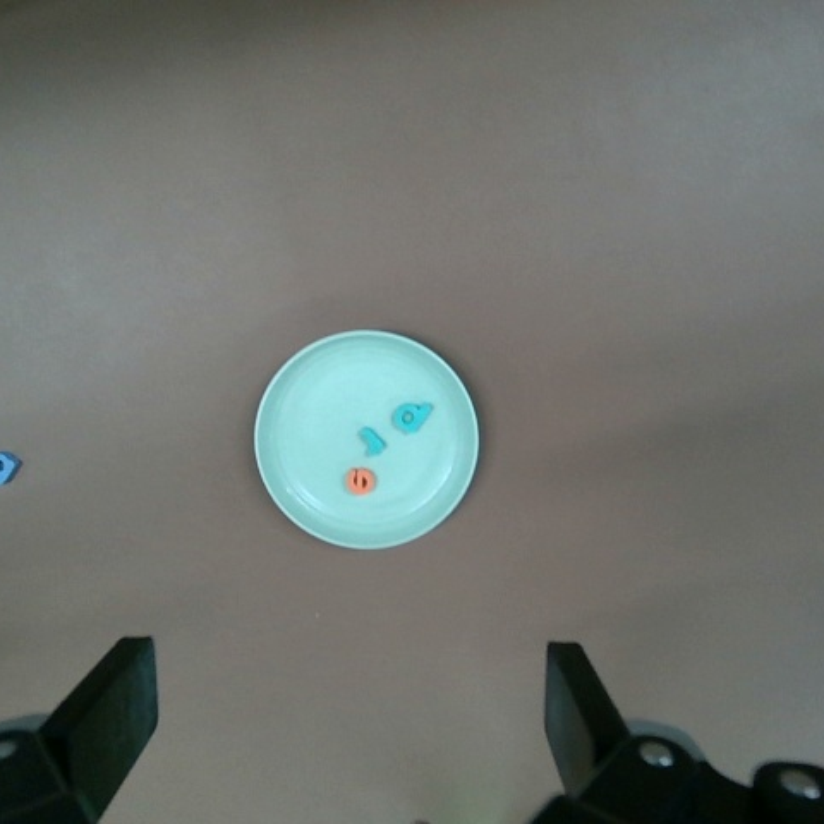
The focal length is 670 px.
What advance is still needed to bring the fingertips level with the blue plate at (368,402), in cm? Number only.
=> 44.4
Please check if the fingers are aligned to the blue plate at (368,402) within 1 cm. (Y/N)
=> N
